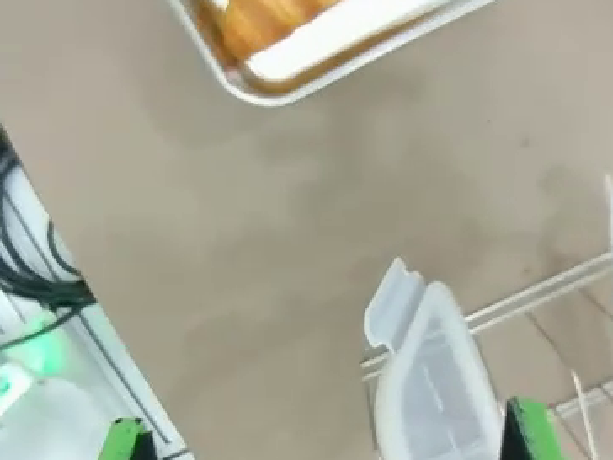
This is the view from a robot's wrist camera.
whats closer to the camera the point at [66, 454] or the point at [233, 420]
the point at [233, 420]
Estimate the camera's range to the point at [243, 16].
32.1 cm
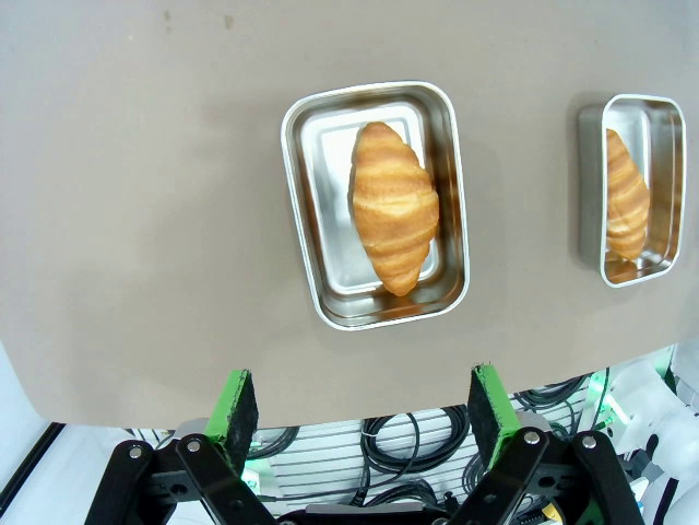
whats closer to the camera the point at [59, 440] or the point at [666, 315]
the point at [666, 315]
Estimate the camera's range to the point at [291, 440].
58.0 cm
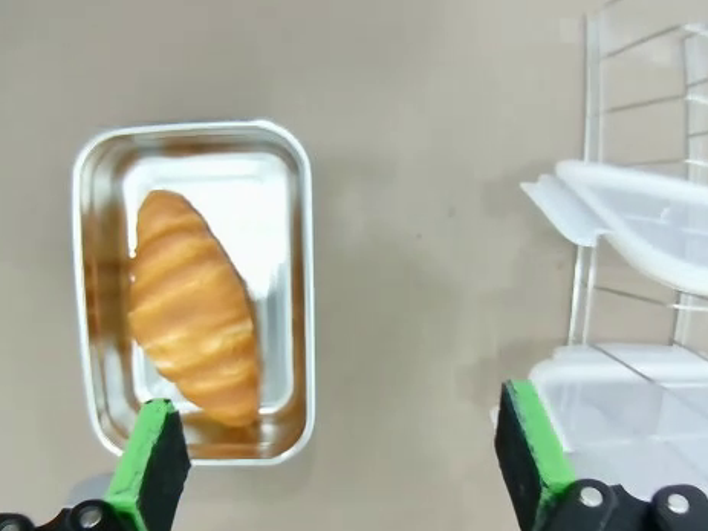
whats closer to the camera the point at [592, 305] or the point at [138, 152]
the point at [138, 152]
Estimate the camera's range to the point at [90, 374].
27.9 cm
